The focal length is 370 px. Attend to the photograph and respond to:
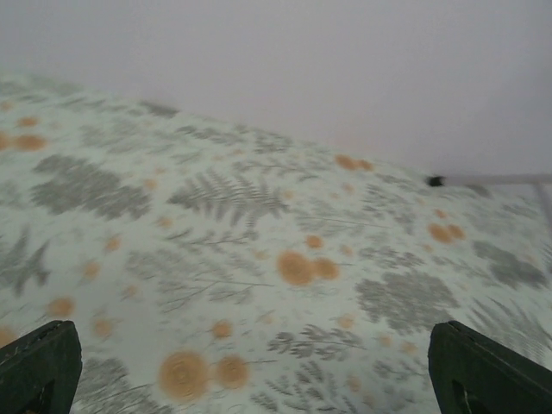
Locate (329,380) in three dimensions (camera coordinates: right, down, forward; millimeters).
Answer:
(49, 160, 347)

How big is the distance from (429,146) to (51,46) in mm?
605

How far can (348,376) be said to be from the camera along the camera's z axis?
35.7 cm

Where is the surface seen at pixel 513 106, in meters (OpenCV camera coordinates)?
(0.383, -0.162, 0.628)

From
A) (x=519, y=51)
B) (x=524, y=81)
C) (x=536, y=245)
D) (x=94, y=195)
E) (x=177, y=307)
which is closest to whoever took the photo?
(x=177, y=307)

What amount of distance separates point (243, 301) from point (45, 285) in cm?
17.8

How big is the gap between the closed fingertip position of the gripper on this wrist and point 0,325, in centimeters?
27.4

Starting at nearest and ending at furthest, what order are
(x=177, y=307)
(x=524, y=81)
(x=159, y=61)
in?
1. (x=177, y=307)
2. (x=159, y=61)
3. (x=524, y=81)

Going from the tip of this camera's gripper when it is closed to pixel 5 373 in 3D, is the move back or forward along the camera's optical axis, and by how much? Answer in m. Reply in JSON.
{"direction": "back", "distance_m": 0.030}

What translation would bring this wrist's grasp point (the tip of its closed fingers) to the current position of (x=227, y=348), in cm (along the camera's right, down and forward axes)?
(-3.8, 9.2, 23.3)

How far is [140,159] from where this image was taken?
0.450m

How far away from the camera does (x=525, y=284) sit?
581mm

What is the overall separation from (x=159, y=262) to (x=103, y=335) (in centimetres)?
8.8

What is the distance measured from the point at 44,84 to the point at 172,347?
1.305ft

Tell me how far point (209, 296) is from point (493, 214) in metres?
0.574

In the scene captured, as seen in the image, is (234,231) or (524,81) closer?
(234,231)

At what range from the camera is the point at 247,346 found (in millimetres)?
337

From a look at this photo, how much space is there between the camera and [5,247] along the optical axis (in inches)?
12.14

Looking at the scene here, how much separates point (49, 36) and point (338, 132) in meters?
0.437

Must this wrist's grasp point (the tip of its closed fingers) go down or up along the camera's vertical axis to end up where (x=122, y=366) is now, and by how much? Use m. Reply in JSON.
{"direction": "down", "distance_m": 0.091}

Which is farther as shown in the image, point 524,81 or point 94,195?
point 524,81

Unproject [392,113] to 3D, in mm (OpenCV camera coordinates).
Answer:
(183, -149, 608)

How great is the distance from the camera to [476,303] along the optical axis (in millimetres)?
505

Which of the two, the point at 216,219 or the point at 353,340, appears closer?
the point at 353,340

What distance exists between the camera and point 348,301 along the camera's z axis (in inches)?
16.61

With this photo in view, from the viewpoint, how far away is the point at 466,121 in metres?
0.637

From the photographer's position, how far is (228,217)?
43.9cm
